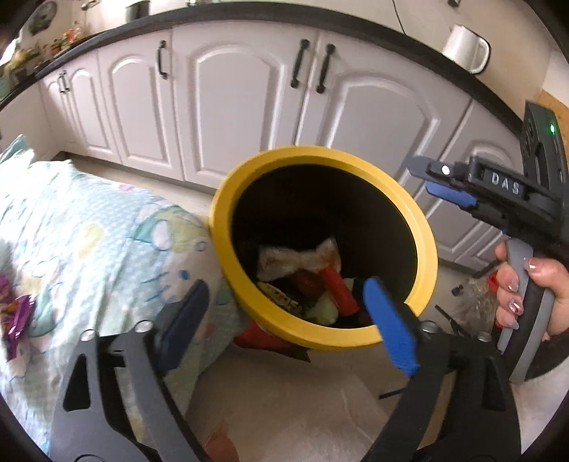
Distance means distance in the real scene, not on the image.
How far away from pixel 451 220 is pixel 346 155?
1.912 ft

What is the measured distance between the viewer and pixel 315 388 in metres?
0.167

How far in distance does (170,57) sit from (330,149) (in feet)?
1.790

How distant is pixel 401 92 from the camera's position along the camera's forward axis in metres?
0.385

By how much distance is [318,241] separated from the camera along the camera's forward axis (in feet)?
1.396

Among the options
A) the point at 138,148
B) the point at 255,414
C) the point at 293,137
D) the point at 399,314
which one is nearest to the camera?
the point at 399,314

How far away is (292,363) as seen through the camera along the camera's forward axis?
7.66 inches

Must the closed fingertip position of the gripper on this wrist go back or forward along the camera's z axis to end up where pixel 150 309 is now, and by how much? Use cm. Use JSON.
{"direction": "back", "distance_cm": 2.7}

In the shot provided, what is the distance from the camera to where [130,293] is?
0.104 meters

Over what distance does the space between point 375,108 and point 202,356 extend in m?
0.562

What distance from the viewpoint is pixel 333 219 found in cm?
38.9

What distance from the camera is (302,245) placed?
42.4 centimetres

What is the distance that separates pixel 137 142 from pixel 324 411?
98.1 centimetres

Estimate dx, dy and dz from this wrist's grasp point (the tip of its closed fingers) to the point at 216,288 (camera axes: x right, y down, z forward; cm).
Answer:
(-4.8, 1.0, 1.8)

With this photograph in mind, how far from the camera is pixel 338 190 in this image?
34.6cm

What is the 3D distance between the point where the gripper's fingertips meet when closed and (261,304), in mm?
49

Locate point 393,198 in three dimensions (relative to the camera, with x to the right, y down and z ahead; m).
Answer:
(0.163, -0.042, 0.295)

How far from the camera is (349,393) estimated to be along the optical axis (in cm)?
17.0

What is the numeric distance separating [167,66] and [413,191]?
0.829 metres

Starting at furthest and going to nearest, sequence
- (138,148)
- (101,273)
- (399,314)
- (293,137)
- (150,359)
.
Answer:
(138,148), (293,137), (101,273), (399,314), (150,359)

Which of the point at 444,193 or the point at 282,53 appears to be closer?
the point at 444,193

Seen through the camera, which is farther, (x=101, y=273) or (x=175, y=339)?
(x=101, y=273)

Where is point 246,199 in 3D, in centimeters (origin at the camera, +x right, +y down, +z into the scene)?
(-4.6, -3.4, 27.1)

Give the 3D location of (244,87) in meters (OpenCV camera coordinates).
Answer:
(-0.101, -0.358, 0.479)

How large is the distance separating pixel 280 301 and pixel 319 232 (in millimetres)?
149

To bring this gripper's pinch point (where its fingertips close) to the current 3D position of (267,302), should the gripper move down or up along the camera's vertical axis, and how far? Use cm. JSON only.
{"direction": "down", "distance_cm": 2.6}

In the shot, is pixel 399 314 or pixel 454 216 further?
pixel 454 216
